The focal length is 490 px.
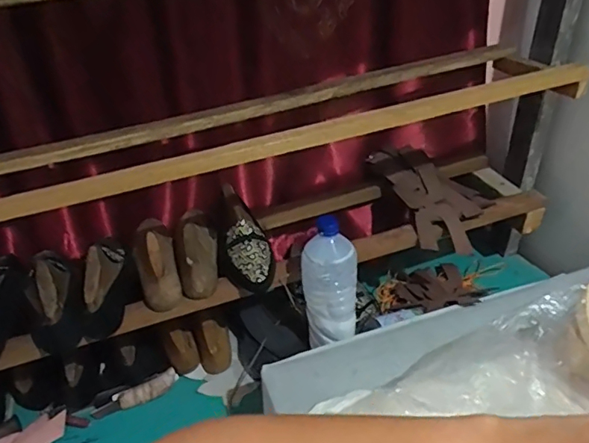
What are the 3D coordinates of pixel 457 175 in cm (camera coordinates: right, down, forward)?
(35.3, -9.9, 108.4)

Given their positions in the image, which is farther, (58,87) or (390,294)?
(390,294)

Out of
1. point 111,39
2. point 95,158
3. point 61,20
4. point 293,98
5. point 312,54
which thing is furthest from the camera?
point 312,54

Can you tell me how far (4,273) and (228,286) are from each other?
0.345 m

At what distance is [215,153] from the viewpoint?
2.072 feet

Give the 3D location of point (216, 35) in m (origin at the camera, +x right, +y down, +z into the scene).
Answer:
(-0.130, -0.309, 0.827)

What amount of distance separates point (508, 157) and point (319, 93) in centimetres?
44.1

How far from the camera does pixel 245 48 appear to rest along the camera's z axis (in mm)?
893

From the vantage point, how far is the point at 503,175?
3.512 feet

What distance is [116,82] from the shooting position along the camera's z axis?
2.635 feet

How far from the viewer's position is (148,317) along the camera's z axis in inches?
29.71

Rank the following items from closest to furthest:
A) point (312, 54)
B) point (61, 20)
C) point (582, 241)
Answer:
1. point (61, 20)
2. point (312, 54)
3. point (582, 241)

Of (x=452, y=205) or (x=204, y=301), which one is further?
(x=452, y=205)

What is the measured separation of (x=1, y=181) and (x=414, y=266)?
2.668 feet

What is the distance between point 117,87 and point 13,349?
442 millimetres

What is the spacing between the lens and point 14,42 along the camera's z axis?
56.6 cm

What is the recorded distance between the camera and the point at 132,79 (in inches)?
32.03

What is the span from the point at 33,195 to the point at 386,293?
0.714 meters

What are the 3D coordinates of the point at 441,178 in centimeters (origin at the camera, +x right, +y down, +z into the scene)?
(27.2, -7.8, 92.9)

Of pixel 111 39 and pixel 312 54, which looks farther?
pixel 312 54

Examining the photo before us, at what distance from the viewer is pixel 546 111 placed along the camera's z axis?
936 millimetres

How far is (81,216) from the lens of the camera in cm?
85.6

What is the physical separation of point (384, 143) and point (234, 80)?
1.102 ft
